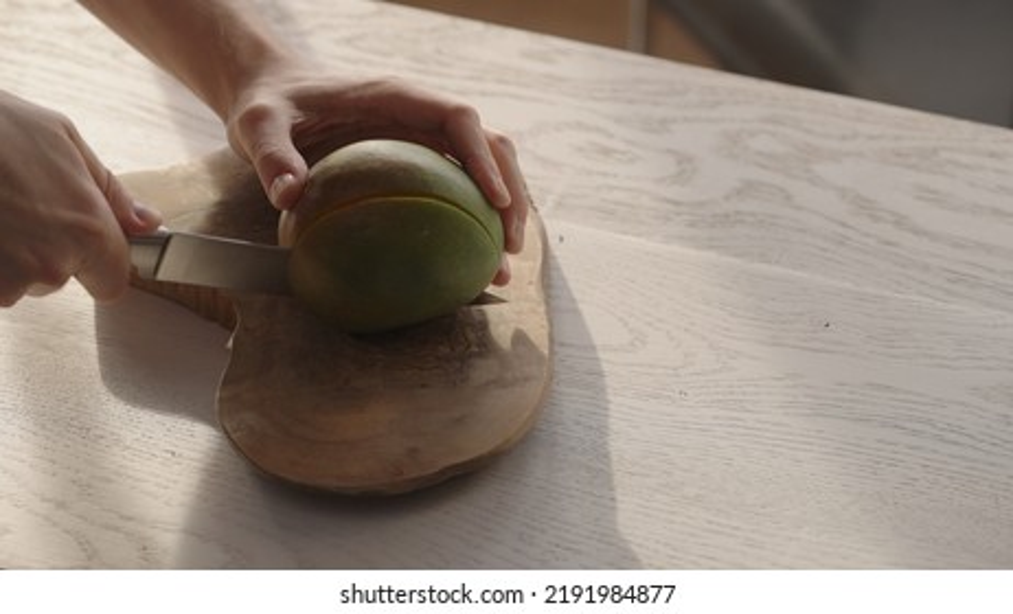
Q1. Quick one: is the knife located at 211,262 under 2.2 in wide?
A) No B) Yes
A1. B) Yes

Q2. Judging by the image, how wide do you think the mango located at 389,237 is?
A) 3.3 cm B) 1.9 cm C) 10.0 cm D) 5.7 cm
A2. C) 10.0 cm

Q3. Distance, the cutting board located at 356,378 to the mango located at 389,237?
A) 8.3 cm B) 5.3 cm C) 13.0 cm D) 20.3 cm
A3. A) 8.3 cm

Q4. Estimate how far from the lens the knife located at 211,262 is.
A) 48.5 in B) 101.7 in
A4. A) 48.5 in

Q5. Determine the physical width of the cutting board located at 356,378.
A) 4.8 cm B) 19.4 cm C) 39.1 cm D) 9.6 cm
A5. B) 19.4 cm

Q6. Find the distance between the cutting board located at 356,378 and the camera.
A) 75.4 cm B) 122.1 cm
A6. B) 122.1 cm

